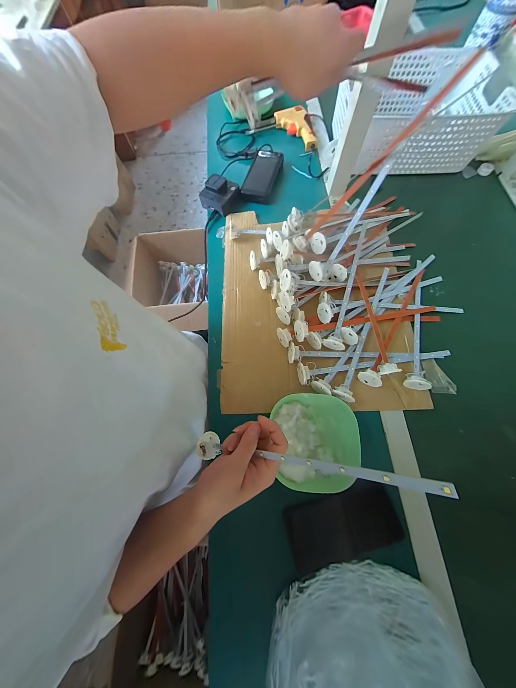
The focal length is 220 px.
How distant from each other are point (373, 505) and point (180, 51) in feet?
2.395

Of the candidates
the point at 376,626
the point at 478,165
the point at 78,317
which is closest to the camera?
the point at 78,317

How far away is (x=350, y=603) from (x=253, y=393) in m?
0.303

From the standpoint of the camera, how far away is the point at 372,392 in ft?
1.286

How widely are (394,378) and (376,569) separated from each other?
0.928 feet

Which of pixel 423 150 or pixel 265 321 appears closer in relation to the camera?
pixel 265 321

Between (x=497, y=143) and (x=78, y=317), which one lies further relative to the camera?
(x=497, y=143)

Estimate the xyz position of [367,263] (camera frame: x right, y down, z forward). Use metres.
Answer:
(0.235, -0.172, 0.464)

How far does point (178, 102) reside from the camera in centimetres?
27.4

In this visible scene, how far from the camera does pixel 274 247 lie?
47.3 centimetres

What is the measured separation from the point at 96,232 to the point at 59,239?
54.96 inches

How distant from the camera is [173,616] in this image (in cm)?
82.7

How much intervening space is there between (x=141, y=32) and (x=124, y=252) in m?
1.479

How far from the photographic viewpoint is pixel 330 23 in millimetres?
254

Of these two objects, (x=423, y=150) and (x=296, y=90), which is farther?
(x=423, y=150)

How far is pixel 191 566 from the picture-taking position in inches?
34.04

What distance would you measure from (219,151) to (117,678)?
1.704 meters

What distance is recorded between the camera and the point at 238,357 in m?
0.420

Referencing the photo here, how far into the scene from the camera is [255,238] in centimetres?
49.8

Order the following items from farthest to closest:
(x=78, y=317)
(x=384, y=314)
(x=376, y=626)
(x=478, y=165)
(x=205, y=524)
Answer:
1. (x=478, y=165)
2. (x=384, y=314)
3. (x=376, y=626)
4. (x=205, y=524)
5. (x=78, y=317)

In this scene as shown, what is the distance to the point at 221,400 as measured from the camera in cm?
39.7

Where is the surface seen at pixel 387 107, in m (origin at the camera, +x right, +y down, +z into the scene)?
(0.251, -0.459, 0.421)

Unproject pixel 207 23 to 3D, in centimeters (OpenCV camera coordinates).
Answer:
(-5.3, -33.8, 22.9)
